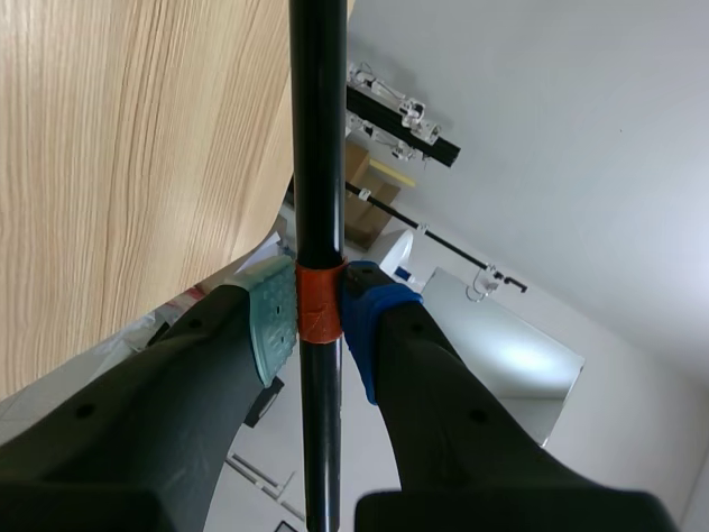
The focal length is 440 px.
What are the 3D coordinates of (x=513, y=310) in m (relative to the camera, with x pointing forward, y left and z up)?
(2.351, -0.854, -0.238)

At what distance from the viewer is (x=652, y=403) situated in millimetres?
2198

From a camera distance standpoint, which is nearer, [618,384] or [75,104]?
[75,104]

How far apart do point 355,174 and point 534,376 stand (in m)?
1.393

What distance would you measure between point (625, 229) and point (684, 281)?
329mm

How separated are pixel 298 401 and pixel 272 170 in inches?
75.13

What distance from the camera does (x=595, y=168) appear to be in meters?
1.497

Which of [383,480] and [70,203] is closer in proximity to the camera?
[70,203]

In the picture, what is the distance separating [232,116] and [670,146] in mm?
1413

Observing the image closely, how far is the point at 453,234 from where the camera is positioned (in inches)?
95.95

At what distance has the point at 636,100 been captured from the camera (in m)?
1.219

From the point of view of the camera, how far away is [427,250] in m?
2.440

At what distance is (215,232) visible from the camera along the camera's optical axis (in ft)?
1.349

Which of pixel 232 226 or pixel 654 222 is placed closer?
pixel 232 226

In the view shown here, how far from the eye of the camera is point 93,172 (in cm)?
24.7

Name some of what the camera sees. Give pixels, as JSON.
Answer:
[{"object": "orange band", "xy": [318, 313]}]

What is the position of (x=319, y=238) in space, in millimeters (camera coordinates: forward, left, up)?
(105, 8, 7)

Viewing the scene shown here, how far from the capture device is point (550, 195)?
174.1 cm
